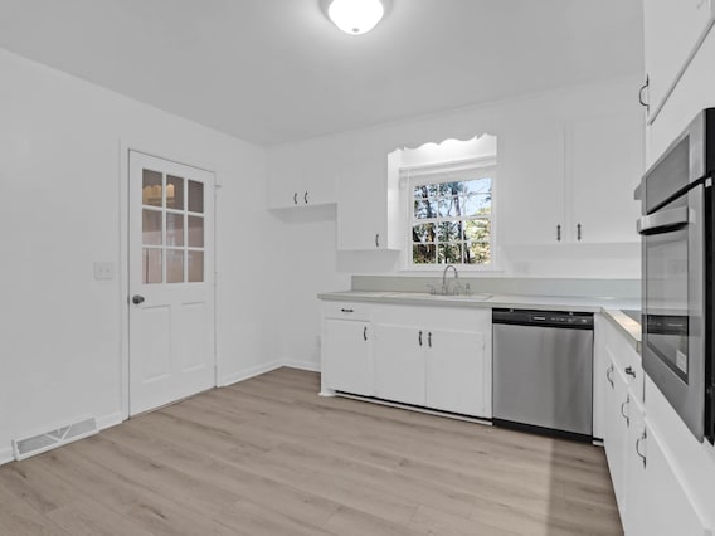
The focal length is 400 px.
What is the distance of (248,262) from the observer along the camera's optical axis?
428 cm

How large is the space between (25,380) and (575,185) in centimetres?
398

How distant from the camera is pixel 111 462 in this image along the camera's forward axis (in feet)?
7.93

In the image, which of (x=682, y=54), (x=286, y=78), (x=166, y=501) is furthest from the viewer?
(x=286, y=78)

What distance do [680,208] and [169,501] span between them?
2395 mm

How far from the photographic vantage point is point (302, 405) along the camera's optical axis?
11.1ft

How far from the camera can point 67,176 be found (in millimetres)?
2774

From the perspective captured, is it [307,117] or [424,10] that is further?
[307,117]

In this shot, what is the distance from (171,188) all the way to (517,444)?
3403 millimetres

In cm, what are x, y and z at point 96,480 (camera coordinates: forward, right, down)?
(222, -146, 118)

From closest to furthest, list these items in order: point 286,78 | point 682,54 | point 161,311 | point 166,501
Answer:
point 682,54
point 166,501
point 286,78
point 161,311

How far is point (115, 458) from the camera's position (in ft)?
8.09

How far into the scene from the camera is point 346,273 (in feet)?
14.3

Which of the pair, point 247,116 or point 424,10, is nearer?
point 424,10

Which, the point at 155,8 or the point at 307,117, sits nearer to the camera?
the point at 155,8

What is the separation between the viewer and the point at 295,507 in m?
1.97

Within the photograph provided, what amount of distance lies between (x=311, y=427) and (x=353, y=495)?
0.92 meters

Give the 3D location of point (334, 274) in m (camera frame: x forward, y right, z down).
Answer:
(4.45, -0.26, 0.08)

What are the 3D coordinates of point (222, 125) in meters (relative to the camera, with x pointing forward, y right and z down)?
(3.79, -1.29, -1.36)

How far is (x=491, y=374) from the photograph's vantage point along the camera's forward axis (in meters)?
2.94

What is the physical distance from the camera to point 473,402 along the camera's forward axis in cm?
298

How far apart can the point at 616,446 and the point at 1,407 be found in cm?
345

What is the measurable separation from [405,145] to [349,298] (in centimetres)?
152
